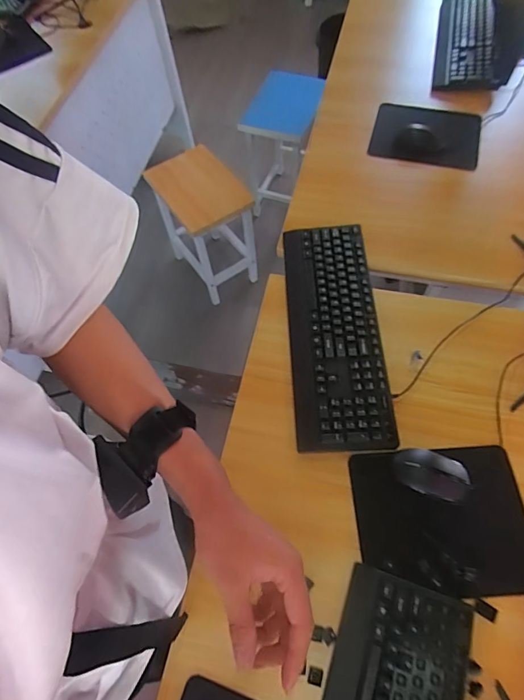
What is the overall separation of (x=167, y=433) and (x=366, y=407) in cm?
39.0

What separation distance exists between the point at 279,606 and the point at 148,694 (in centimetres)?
59.1

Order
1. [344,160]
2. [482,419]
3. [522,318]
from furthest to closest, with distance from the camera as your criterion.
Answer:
[344,160] → [522,318] → [482,419]

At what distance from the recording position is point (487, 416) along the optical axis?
2.241ft

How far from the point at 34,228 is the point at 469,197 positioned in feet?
2.822

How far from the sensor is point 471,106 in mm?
1022

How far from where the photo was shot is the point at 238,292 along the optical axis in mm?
1734

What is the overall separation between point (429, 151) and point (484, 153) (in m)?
0.135

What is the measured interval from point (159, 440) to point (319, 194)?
69.1cm

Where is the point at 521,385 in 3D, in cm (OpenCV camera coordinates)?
(41.5, 5.7, 69.7)

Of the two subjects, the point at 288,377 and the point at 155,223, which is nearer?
the point at 288,377

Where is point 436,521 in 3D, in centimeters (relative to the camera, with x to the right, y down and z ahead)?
(24.2, 23.7, 60.4)

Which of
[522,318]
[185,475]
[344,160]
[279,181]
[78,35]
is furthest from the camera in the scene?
[279,181]

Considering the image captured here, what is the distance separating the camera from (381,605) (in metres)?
0.554

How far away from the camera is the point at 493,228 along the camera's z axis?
85.2cm

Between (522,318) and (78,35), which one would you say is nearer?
(522,318)

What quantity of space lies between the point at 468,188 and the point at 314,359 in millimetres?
531

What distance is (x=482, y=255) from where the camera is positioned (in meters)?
0.832

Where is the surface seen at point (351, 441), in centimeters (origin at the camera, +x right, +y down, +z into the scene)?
(13.4, 13.7, 65.2)

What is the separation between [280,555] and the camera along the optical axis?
0.334 m

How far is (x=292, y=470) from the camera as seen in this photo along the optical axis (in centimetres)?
66.4

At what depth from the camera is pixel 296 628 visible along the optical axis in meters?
0.313

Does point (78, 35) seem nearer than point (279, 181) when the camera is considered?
Yes
